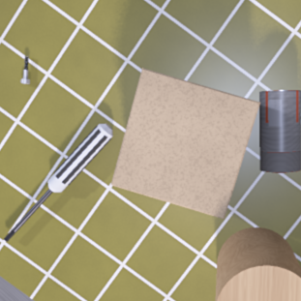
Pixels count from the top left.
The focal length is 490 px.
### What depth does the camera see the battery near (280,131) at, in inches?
Around 11.6 inches.

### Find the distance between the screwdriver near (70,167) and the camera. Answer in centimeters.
The screwdriver near (70,167) sits about 32.9 centimeters away.

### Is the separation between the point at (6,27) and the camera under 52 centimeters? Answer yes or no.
yes

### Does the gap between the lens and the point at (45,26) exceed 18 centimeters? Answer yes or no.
yes

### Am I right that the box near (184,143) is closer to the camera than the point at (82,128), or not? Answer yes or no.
yes

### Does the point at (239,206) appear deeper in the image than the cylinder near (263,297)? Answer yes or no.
yes

